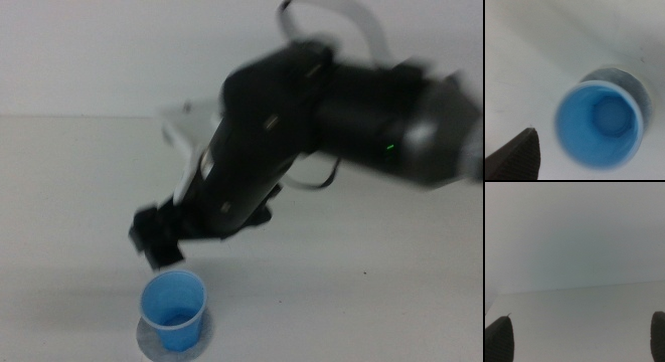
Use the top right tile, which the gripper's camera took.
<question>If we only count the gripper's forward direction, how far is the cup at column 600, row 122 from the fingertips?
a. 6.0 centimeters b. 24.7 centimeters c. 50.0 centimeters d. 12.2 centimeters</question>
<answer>d. 12.2 centimeters</answer>
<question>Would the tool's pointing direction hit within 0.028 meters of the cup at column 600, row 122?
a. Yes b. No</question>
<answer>b. No</answer>
